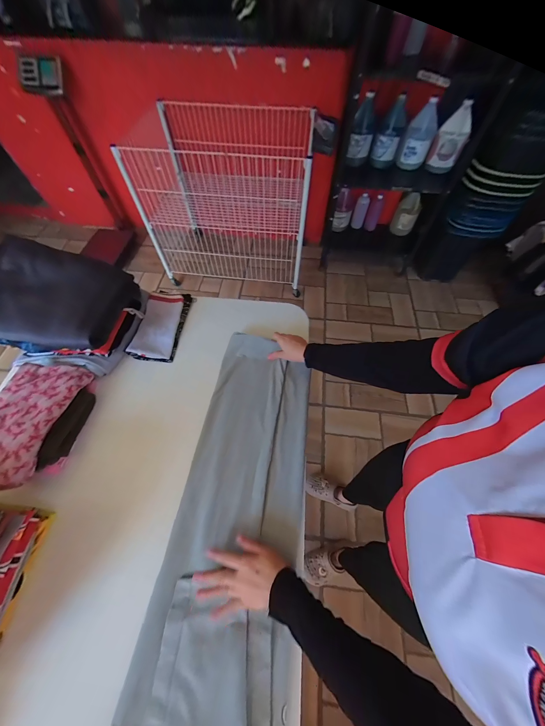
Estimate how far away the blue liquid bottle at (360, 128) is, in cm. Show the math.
Endpoints: (370, 90), (355, 166)
Real span ≈ 43.2 cm
Apparent span = √((370 - 355)² + (166 - 90)²) = 77 px
Focal length ≈ 240 px
Depth = focal length · real span / apparent span = 240 · 43.2 / 77 = 134.6 cm
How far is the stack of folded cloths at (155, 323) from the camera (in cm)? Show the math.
Endpoints: (168, 293), (146, 360)
Real span ≈ 19.2 cm
Apparent span = √((168 - 146)² + (360 - 293)²) = 71 px
Depth = focal length · real span / apparent span = 240 · 19.2 / 71 = 64.9 cm
